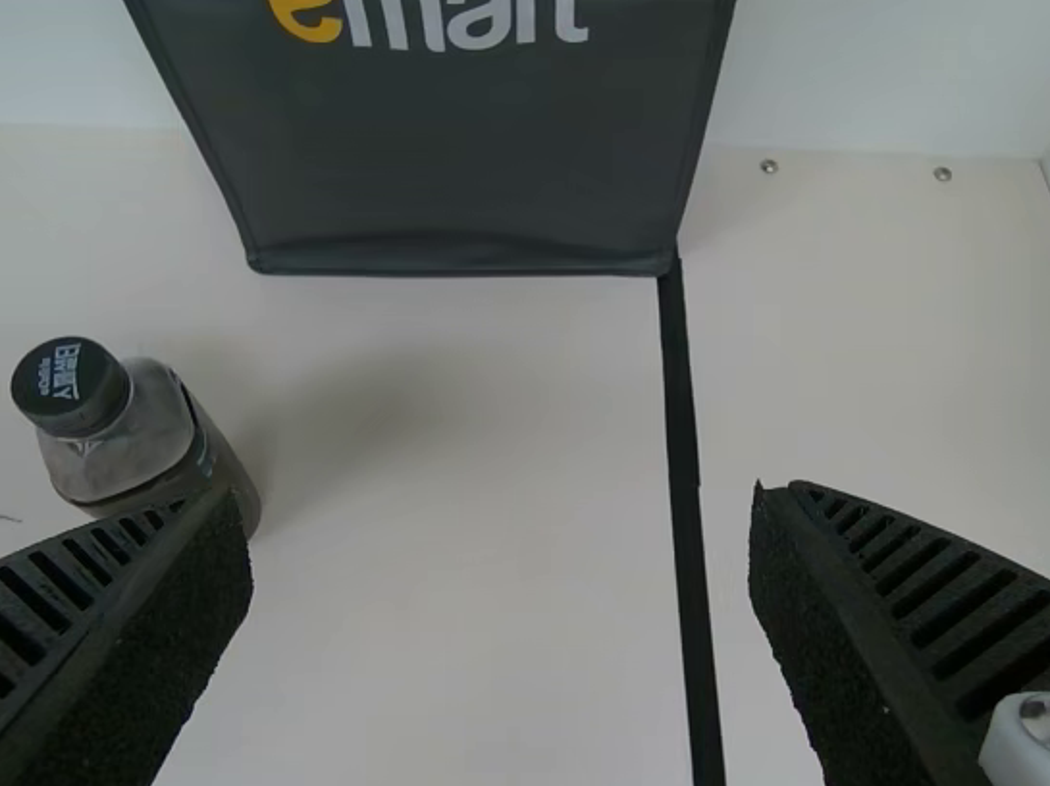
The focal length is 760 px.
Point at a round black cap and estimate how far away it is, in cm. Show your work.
Location: (70, 386)
Edge pixels: (33, 350), (108, 425)
Size in pixels = √((108 - 33)² + (425 - 350)²) = 106 px
True size ≈ 4.2 cm
Distance = focal length · true size / size in pixels = 760 · 4.2 / 106 = 30.1 cm
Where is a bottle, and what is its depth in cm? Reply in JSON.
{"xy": [130, 440], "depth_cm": 32.5}
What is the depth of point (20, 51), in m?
0.520
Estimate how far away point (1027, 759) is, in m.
0.060
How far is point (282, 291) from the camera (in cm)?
51.9
